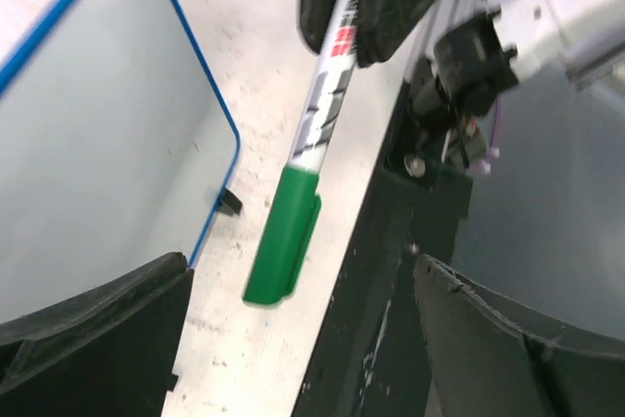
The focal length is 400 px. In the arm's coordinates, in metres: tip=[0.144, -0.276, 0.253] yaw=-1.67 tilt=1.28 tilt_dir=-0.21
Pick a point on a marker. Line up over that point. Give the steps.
Marker: at (294, 208)
Going straight down, the gripper lands at: (211, 326)
Gap right in the image ≈ -0.015 m (measured in the arm's xy plane; from this camera angle, the point appears right of the landing spot)
Gap up in the image ≈ 0.003 m
Image right, in the arm's axes = (cos(yaw), sin(yaw)) = (cos(-1.67), sin(-1.67)) = (-0.099, -0.995)
Image up, in the arm's axes = (-sin(yaw), cos(yaw)) = (0.995, -0.099)
Move = gap right * image right + gap up * image up = -0.015 * (-0.099, -0.995) + 0.003 * (0.995, -0.099) = (0.004, 0.015) m
Target = tip + move = (0.144, -0.276) + (0.004, 0.015) = (0.148, -0.261) m
Length of the move = sqrt(0.004^2 + 0.015^2) = 0.016 m
Already lined up (within 0.02 m)? 0.016 < 0.02, so yes
